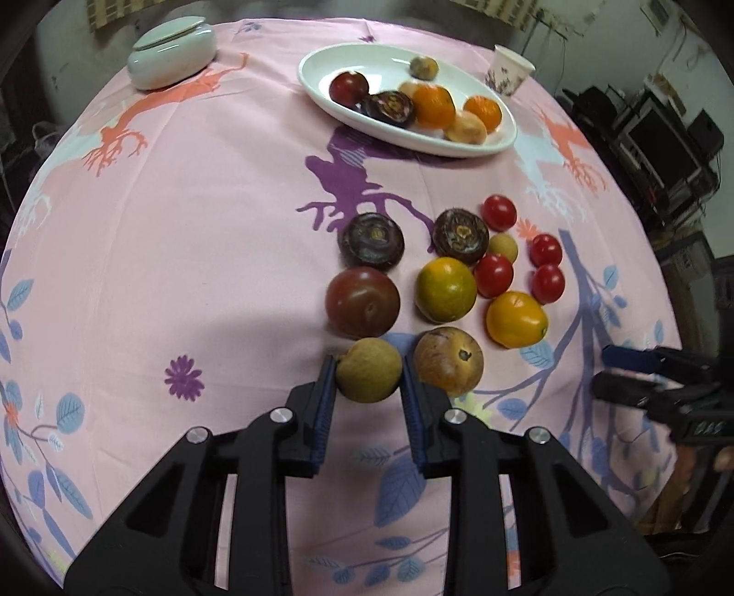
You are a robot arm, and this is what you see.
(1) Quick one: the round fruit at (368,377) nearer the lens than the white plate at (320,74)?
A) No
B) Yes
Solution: B) Yes
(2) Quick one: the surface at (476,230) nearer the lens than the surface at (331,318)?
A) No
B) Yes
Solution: A) No
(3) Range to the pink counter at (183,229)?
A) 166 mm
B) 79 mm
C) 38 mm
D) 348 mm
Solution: A) 166 mm
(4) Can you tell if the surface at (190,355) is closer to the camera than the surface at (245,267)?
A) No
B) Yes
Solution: B) Yes
